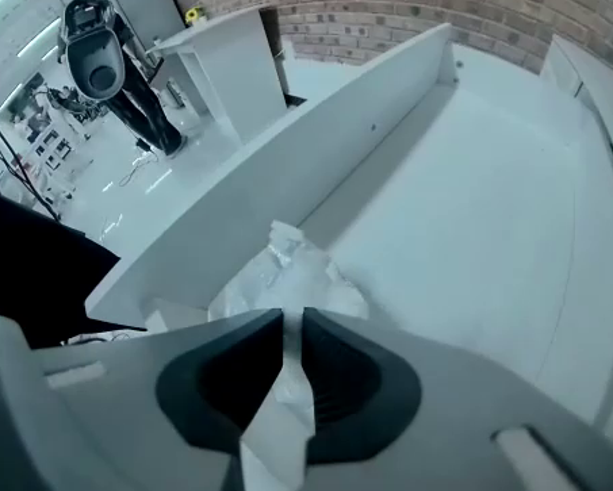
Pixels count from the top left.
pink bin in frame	NO
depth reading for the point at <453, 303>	169 mm
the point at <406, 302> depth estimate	182 mm
